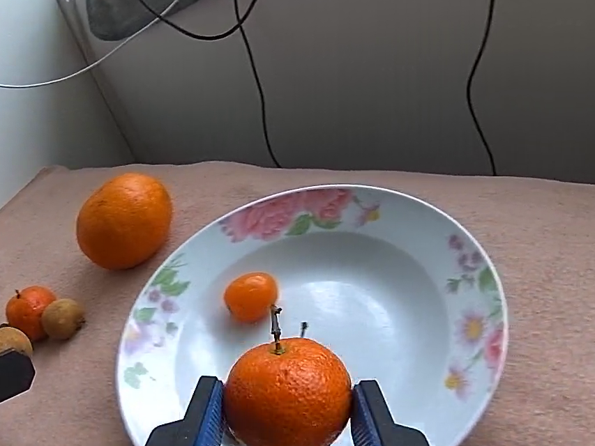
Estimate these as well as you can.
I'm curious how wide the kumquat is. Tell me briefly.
It's about 2.8 cm across.
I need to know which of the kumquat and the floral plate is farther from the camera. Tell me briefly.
It would be the kumquat.
